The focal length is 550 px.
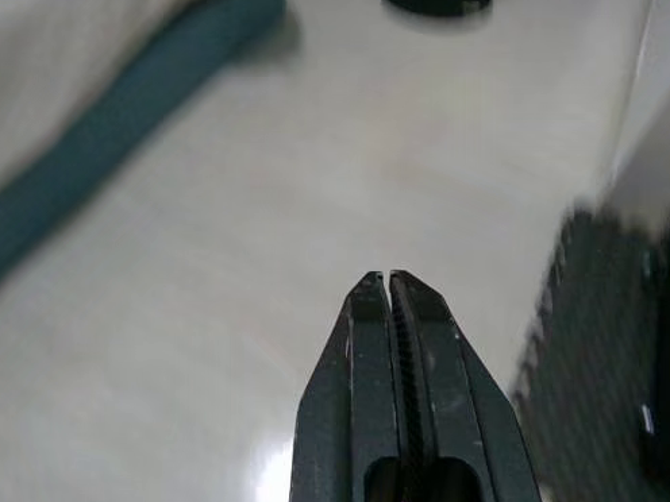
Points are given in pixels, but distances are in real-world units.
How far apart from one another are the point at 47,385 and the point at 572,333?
83.1 cm

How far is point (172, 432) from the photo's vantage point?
2.664ft

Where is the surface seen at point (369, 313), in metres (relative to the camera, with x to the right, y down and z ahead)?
(0.006, 0.010, 0.090)

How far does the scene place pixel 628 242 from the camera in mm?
1032

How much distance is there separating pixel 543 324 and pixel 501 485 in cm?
93.0

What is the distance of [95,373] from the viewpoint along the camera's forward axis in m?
0.85

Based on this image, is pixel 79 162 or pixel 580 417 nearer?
pixel 580 417

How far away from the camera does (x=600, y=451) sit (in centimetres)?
79.3

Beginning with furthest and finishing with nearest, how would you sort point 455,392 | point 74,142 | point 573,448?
point 74,142
point 573,448
point 455,392

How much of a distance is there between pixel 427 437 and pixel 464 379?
12 mm

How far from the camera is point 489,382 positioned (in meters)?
0.08

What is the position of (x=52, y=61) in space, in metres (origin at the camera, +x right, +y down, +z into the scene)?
(-0.435, -0.292, 0.833)

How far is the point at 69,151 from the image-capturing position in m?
0.94

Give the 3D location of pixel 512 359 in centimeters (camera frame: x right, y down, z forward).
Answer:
(28.7, 17.5, 90.3)

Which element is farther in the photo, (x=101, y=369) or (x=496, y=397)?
(x=101, y=369)

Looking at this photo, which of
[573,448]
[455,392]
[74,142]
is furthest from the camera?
[74,142]

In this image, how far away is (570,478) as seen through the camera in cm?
77.4

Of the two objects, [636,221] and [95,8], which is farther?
[636,221]

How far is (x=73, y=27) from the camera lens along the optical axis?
843 millimetres

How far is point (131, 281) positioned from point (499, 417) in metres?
0.94

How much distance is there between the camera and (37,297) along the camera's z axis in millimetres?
919

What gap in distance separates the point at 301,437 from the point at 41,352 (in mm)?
928
